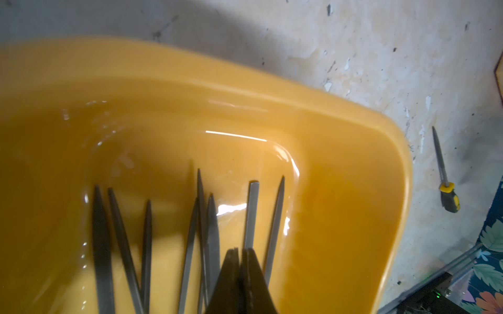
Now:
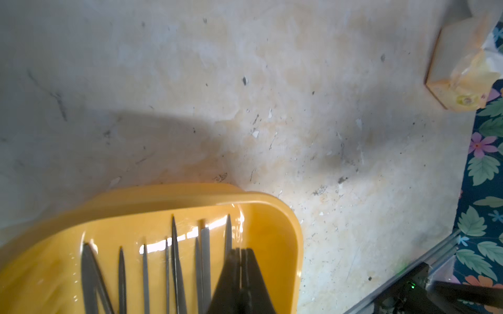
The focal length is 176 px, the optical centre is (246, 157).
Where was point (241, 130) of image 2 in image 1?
[314, 76]
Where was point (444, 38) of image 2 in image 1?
out of view
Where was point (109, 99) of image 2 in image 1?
out of view
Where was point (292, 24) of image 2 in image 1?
out of view
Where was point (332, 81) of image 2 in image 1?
[415, 41]
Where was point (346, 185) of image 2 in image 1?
hidden
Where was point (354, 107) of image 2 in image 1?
[428, 81]
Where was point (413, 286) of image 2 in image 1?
[438, 296]
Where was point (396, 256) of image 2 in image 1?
[425, 262]
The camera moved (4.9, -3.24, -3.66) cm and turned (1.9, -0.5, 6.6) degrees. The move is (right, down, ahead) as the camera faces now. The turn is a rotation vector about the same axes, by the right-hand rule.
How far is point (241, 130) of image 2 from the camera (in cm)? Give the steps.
Same point in image 1: (314, 76)
Lens distortion: small, but non-square pixels can throw off triangulation
Estimated depth ≈ 16.6 cm
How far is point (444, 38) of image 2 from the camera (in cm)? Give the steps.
Same point in image 1: out of view, so can't triangulate
Estimated depth ≈ 29.3 cm
